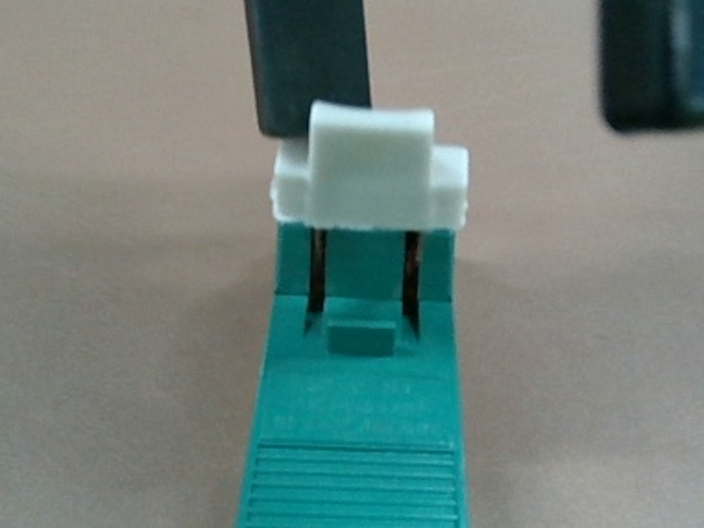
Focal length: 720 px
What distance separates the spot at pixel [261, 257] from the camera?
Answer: Its depth is about 9.0 in.
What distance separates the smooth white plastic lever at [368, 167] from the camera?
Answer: Its depth is about 6.2 in.
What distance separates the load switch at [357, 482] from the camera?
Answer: Its depth is about 5.4 in.
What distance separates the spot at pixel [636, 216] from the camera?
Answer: Its depth is about 9.8 in.
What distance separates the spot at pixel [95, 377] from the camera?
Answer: Its depth is about 7.6 in.
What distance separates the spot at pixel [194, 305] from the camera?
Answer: Its depth is about 8.4 in.
